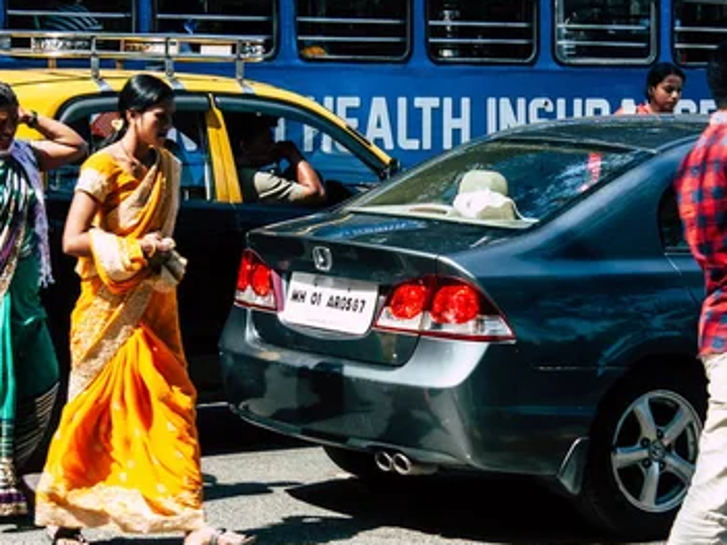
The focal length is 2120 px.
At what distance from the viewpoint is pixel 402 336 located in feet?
24.0

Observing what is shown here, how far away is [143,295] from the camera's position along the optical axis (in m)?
7.24

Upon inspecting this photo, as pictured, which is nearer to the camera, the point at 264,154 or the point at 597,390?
the point at 597,390

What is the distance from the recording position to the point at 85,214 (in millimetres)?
7205

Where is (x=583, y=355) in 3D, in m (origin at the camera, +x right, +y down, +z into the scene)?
(0.76, 0.29, 7.32)

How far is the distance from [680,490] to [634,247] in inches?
35.9

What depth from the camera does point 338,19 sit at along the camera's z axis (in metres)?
14.3

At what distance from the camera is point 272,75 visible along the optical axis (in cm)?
1400

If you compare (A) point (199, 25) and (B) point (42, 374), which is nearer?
(B) point (42, 374)

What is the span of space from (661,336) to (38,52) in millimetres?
3378

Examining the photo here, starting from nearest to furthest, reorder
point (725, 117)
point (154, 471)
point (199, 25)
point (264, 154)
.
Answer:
point (725, 117)
point (154, 471)
point (264, 154)
point (199, 25)

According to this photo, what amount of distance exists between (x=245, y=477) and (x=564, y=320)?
205 centimetres

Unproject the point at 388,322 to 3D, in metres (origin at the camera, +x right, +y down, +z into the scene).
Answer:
(0.09, 0.17, 7.37)

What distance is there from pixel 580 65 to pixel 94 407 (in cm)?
879

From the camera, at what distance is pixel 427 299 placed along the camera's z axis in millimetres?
7254

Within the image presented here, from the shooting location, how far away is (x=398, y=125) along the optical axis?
572 inches

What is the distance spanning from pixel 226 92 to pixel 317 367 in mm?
2175

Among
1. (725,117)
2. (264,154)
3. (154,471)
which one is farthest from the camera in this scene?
(264,154)

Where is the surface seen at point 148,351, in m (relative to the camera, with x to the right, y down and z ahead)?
(-0.74, 0.27, 7.26)

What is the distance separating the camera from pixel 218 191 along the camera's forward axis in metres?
9.24

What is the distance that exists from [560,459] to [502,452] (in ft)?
0.82

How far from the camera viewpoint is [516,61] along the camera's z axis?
15134 mm

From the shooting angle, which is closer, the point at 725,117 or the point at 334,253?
the point at 725,117
